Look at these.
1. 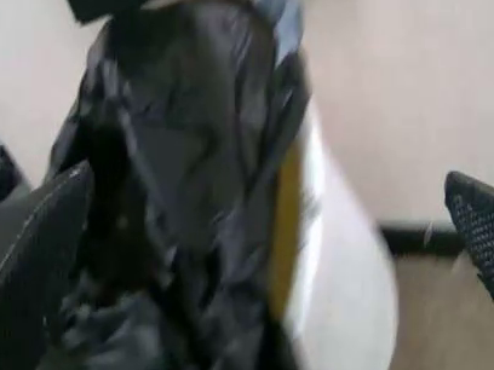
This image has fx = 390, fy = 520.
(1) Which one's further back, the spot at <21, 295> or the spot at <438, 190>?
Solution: The spot at <438, 190>.
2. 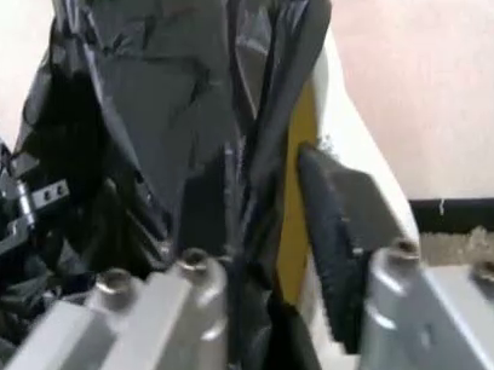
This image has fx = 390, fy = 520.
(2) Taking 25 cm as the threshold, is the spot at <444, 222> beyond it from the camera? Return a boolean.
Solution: True
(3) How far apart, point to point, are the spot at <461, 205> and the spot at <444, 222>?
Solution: 3.4 cm.
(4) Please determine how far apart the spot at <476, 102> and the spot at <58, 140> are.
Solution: 45.1 cm.
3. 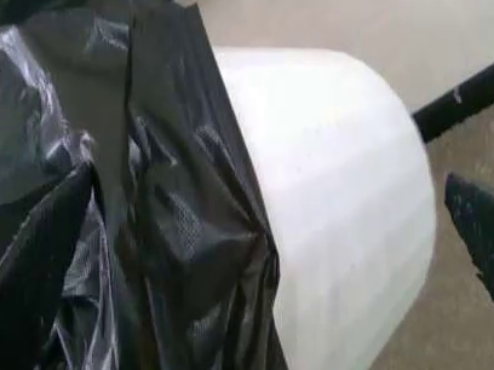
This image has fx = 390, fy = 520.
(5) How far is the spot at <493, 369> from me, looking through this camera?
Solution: 47.9 cm.
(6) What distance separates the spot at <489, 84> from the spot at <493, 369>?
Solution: 27.5 cm.
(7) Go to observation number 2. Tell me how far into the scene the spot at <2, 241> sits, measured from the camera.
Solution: 24.9 cm.
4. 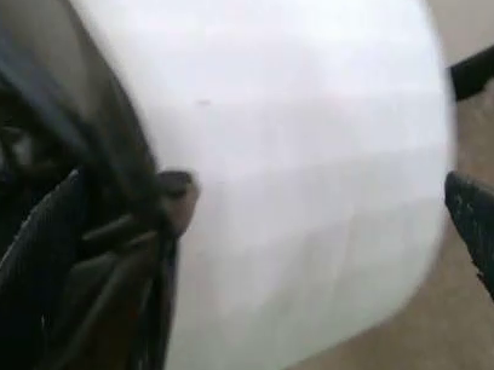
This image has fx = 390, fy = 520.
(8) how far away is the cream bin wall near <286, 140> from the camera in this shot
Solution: 15.5 cm.
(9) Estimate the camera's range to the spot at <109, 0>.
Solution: 13.1 cm.
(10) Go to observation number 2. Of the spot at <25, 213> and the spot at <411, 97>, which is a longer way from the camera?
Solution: The spot at <411, 97>.
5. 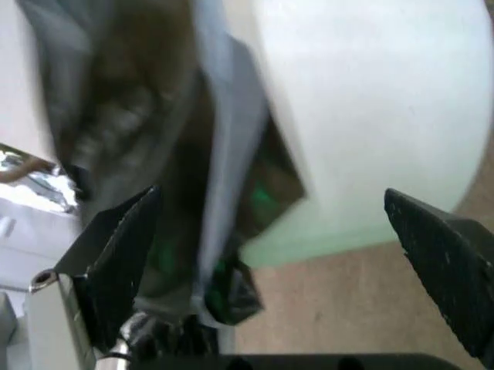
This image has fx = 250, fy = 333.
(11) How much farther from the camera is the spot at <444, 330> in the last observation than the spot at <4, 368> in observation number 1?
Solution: 28.4 cm.
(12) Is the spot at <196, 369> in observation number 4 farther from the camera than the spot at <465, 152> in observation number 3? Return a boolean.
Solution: False
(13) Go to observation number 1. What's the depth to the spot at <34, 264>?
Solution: 8.3 cm.
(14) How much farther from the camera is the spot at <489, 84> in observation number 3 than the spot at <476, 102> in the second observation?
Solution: 7.8 cm.
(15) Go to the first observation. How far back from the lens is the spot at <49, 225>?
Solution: 9.0 cm.
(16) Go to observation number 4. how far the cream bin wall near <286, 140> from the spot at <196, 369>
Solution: 7.6 cm.
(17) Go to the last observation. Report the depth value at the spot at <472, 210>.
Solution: 36.8 cm.
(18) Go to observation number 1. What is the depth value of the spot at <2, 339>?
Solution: 7.2 cm.
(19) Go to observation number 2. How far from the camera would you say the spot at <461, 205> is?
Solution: 57.5 cm.
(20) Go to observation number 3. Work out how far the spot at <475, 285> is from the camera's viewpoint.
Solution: 51.9 cm.
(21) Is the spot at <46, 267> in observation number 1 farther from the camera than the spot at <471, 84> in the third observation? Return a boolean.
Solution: False
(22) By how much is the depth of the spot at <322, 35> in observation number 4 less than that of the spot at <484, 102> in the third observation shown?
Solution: 39.3 cm.
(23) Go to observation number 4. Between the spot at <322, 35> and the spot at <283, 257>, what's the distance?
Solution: 7.3 cm.
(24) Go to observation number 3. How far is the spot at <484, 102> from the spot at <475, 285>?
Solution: 19.3 cm.
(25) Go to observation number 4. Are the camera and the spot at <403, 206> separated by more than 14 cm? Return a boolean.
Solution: True
